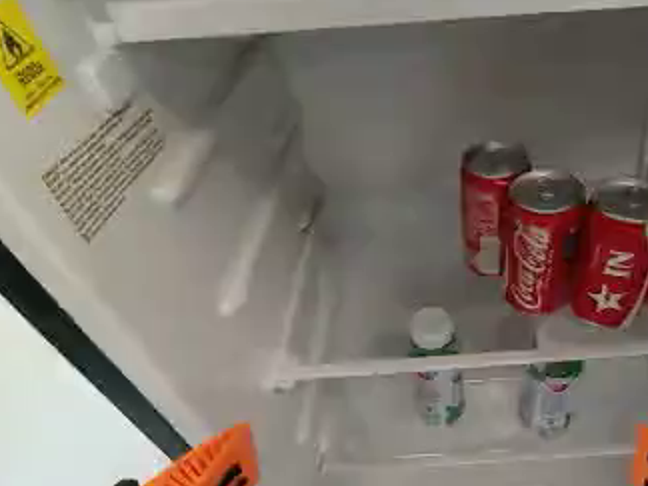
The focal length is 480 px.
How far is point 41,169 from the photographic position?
0.708ft

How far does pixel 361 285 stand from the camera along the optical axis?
2.056 feet

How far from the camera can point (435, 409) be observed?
18.75 inches

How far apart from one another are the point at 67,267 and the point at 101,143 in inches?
2.39

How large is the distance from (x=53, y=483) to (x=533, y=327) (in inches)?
30.52

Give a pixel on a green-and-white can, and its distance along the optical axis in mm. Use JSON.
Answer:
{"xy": [549, 399], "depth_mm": 410}

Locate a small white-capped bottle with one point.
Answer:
(437, 381)

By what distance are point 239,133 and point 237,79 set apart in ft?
0.137

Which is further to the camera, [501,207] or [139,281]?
[501,207]

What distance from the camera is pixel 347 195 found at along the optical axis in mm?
585

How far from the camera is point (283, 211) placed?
0.461 meters

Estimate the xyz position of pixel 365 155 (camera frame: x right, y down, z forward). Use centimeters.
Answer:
(4.8, -9.4, 55.6)

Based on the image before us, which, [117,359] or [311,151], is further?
[311,151]

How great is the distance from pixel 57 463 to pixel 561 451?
0.780 metres

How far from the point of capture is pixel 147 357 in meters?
0.255

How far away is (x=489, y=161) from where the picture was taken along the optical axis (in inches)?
14.74

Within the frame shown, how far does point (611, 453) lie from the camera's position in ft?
1.364

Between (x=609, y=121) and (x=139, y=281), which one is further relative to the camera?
(x=609, y=121)

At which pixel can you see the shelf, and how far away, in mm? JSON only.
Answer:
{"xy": [389, 369], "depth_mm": 360}

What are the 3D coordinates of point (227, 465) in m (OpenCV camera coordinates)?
(-0.032, 0.072, 0.158)
